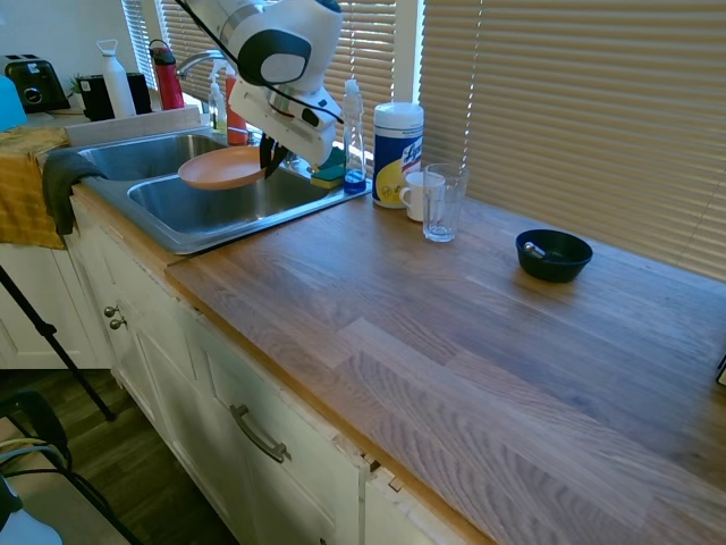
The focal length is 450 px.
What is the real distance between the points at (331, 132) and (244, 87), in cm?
16.4
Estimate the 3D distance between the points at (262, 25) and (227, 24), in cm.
5.0
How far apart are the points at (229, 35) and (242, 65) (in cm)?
3.6
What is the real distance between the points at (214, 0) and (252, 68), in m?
0.098
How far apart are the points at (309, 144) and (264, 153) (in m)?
0.108
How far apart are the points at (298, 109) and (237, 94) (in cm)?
13.3
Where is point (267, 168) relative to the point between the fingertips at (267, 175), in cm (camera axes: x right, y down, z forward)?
0.5, -0.7, -2.5
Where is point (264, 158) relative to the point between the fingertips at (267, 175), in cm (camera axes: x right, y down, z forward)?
0.4, -2.3, -3.7
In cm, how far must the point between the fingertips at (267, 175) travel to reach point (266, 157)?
4.7
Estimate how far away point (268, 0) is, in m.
0.575
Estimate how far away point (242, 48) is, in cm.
56.7
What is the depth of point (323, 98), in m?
0.715
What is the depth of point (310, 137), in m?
0.747
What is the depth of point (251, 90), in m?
0.742
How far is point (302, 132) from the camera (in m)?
0.748
